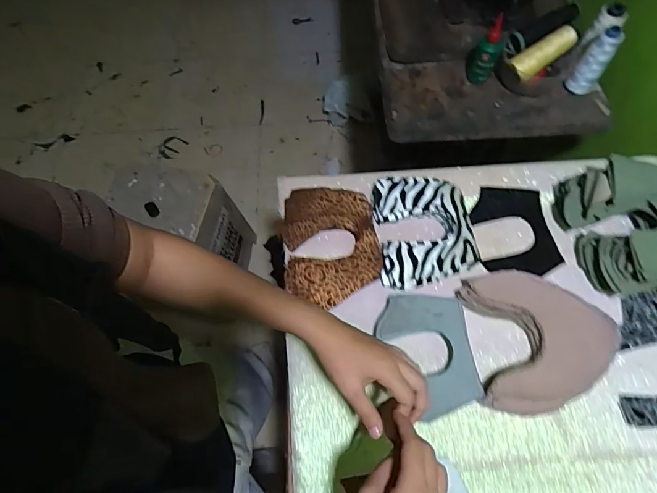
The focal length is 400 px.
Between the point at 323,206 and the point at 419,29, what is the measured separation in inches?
17.54

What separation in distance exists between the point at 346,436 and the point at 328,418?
0.099 ft

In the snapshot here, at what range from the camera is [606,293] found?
564 mm

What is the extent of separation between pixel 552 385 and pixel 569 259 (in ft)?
0.636

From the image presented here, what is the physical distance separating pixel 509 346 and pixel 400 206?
24.0cm

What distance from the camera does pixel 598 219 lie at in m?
0.577

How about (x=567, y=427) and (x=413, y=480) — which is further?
(x=567, y=427)

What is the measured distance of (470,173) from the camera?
0.634 metres

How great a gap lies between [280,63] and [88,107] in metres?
0.824

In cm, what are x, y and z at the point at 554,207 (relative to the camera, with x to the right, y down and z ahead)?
(34.1, -5.8, 61.0)

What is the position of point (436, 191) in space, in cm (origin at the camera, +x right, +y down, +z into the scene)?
(15.7, -8.1, 59.0)

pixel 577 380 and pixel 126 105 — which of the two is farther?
pixel 126 105

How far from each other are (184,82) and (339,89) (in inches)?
27.13

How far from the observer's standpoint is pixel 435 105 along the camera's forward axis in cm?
72.0

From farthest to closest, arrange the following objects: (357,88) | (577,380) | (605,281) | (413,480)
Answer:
(357,88), (605,281), (577,380), (413,480)

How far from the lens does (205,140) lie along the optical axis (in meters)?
1.593

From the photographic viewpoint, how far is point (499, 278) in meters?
0.545

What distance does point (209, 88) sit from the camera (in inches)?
67.25

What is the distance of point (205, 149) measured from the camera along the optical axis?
1.575 metres

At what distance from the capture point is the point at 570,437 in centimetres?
48.3

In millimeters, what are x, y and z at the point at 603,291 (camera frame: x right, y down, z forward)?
(384, 63, 564)

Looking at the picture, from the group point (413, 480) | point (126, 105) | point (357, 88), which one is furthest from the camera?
point (126, 105)

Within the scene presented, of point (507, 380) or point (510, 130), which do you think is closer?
point (507, 380)
